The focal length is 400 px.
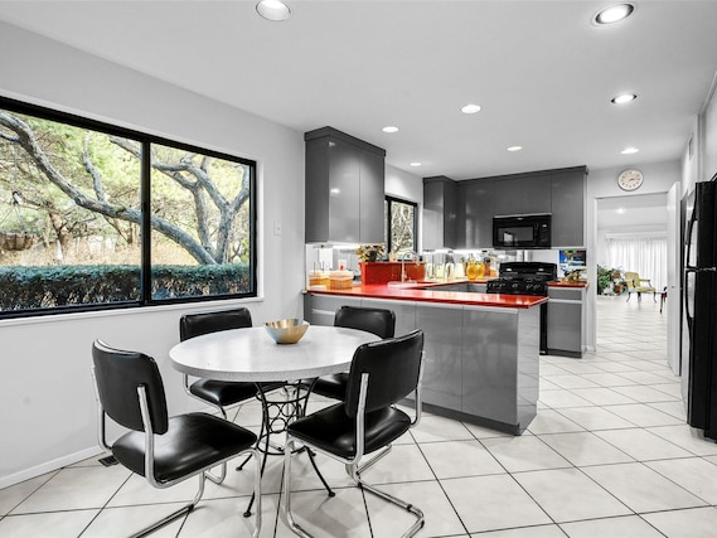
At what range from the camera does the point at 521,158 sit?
479 cm

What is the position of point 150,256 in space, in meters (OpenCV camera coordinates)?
(-1.48, -0.09, 2.91)

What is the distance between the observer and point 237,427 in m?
1.72

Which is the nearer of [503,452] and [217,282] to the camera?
[503,452]

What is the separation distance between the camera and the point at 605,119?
3423 millimetres

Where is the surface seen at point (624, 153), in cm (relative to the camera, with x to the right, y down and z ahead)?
(301, -131, 443)

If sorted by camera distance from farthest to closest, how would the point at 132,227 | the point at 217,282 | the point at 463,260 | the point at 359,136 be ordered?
the point at 463,260 → the point at 359,136 → the point at 217,282 → the point at 132,227

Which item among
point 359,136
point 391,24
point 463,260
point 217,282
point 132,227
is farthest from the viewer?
point 463,260

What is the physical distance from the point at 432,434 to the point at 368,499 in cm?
88

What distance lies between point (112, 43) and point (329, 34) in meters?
1.27

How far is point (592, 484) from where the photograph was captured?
2074mm

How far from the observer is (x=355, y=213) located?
4.13m

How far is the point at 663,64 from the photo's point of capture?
2461 mm

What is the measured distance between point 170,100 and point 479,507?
10.5 feet

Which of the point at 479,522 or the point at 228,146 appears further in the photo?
the point at 228,146

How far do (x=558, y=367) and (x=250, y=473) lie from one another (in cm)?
353

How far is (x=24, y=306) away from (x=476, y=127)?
367 cm

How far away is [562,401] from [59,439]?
11.8 ft

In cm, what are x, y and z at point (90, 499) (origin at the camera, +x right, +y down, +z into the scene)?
(-135, 116, 206)

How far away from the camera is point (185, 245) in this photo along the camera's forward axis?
125 inches

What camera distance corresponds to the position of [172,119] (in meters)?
2.92

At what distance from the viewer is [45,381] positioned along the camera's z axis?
2.34m

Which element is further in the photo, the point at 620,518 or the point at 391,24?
the point at 391,24
